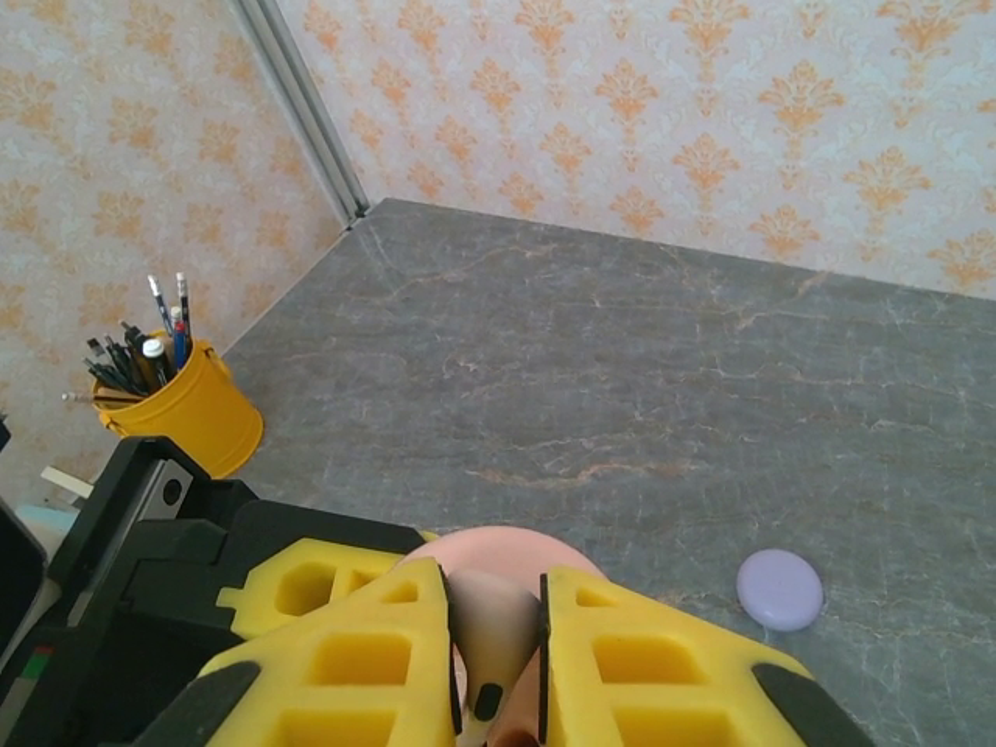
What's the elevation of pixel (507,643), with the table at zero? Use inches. about 12 in
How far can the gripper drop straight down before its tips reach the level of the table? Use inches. about 13 in
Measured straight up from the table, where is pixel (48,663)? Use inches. about 13 in
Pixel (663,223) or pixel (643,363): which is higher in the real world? pixel (663,223)
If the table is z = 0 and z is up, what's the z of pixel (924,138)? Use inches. about 5 in
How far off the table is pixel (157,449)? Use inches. about 12 in
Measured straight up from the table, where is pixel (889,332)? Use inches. about 0 in
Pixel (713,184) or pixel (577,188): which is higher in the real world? pixel (713,184)
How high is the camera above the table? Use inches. about 16 in
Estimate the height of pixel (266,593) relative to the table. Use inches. about 12 in
